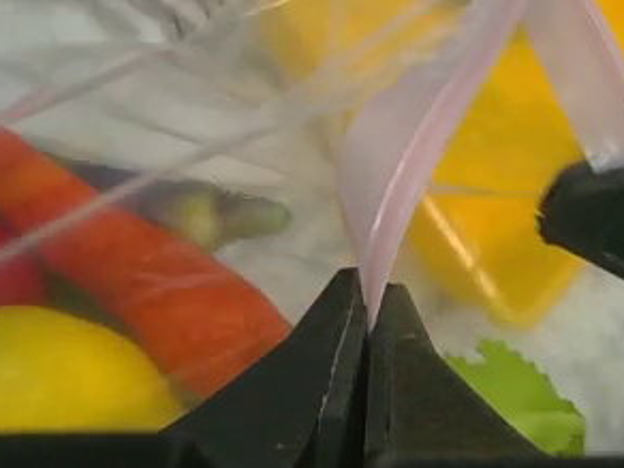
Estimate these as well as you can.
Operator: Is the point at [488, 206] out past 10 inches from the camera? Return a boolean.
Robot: true
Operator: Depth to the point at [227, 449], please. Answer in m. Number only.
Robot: 0.076
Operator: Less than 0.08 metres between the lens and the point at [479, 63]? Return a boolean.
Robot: false
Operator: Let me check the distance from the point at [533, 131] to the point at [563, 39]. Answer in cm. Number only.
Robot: 39.3
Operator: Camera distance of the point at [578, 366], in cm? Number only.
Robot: 54.4
